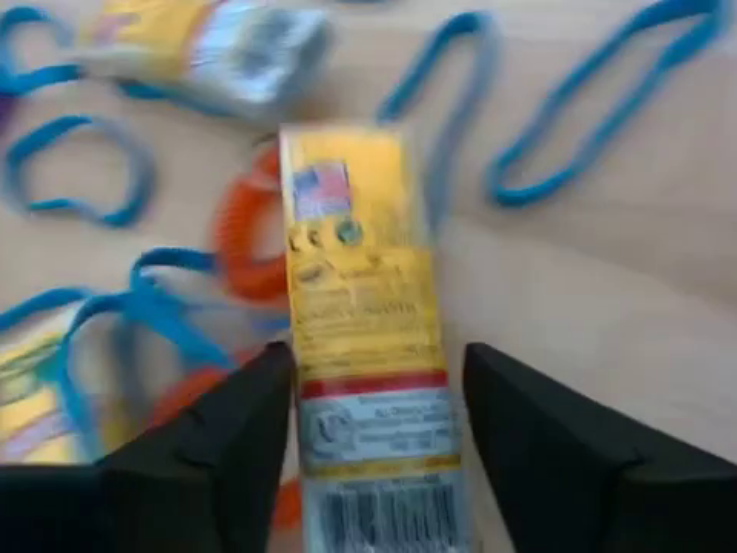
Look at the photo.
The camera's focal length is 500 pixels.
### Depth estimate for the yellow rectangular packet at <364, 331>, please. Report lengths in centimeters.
10.0

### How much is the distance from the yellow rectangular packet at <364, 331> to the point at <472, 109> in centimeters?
8.3

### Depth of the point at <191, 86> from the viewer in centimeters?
15.2

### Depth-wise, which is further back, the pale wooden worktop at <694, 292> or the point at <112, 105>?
point at <112, 105>

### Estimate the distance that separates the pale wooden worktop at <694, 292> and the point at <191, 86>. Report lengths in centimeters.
14.9

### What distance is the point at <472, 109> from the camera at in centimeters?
14.8

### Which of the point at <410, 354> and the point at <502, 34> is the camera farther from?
point at <502, 34>

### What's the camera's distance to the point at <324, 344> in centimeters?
9.8

